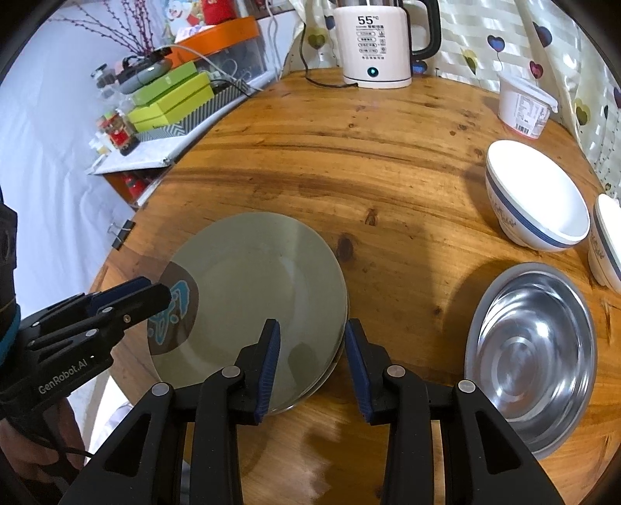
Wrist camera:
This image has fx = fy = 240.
In this image, the depth of the surface at (170, 133) is roughly 42.2cm.
Seen from the camera, the surface at (493, 319) lies at a depth of 12.0cm.
From the camera's viewpoint, the closer of the surface at (309, 155) and the surface at (406, 365) is the surface at (406, 365).
The z-distance from the camera to the surface at (411, 177) is 21.5cm.
In this photo, of the surface at (123, 307) and the surface at (209, 197), the more distant one is the surface at (209, 197).
